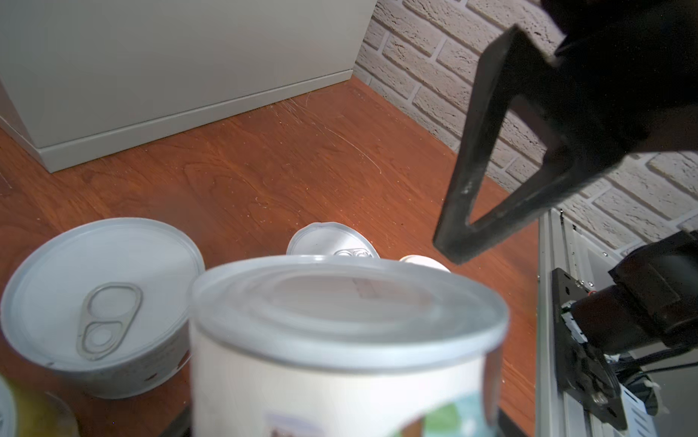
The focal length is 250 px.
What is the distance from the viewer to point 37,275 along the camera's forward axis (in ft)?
0.357

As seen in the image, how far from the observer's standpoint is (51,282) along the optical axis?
11.0 centimetres

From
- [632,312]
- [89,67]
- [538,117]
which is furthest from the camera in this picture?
[632,312]

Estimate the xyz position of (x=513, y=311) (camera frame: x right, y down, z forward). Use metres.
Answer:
(0.206, 0.110, 0.324)

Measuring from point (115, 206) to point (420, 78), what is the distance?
60.2 centimetres

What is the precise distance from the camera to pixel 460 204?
0.101 meters

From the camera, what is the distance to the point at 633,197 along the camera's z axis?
0.504 m

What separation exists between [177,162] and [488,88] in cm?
27.6

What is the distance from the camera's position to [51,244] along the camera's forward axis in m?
0.117

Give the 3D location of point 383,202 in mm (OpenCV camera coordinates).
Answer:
(47, -20, 354)

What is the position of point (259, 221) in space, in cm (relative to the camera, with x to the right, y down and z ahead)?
(-9.0, 0.4, 25.1)

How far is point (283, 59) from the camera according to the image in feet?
1.199

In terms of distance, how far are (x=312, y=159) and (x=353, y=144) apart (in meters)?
0.098

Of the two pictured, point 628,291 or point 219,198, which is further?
point 628,291

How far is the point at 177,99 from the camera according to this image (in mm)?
258

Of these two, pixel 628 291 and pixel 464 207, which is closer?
pixel 464 207

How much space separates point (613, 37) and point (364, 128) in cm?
38.7

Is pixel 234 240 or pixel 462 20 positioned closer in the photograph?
pixel 234 240

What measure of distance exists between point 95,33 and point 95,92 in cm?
4.1

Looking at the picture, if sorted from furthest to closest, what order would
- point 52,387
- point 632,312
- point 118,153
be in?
point 632,312 → point 118,153 → point 52,387

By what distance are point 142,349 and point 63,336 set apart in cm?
3.0

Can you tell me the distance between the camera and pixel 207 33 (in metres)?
0.248

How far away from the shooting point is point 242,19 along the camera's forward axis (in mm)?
273
